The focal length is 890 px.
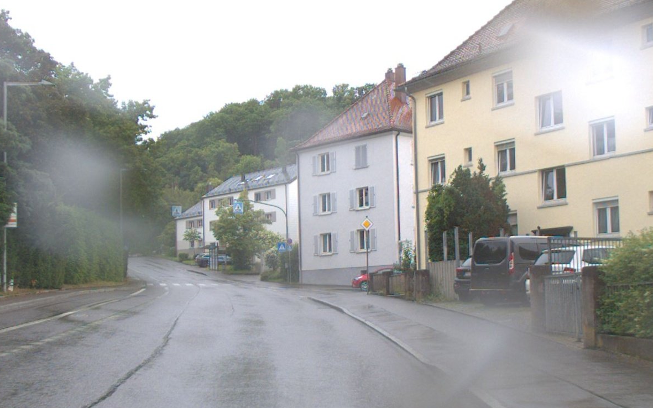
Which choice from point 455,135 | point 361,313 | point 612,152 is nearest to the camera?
point 361,313

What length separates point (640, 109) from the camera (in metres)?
31.9

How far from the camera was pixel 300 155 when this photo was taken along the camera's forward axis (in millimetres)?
65930

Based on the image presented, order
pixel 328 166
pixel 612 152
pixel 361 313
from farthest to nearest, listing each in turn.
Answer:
pixel 328 166, pixel 612 152, pixel 361 313

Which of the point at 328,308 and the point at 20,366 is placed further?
the point at 328,308

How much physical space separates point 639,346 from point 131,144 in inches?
2322

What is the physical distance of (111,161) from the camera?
64292mm

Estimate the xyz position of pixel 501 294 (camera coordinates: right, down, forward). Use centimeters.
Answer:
(464, 229, 2386)

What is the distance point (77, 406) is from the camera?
9.10m

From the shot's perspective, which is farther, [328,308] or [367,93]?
[367,93]

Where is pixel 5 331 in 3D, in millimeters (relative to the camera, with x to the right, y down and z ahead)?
(-6860, 2604, 18763)

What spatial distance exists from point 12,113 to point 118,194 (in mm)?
28237

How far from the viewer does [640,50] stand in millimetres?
32047

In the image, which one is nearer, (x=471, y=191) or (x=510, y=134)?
(x=471, y=191)

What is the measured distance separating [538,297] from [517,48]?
2057cm

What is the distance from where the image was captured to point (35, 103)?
1565 inches

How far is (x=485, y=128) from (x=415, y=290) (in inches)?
390

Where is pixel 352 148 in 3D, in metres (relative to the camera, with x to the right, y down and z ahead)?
(1.77, -3.66, 62.06)

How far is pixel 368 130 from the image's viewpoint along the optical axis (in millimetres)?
61116

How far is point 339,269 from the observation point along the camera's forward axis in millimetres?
62449

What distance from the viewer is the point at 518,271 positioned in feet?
77.3

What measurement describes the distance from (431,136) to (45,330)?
24983 mm

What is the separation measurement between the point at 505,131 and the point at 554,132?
258 cm
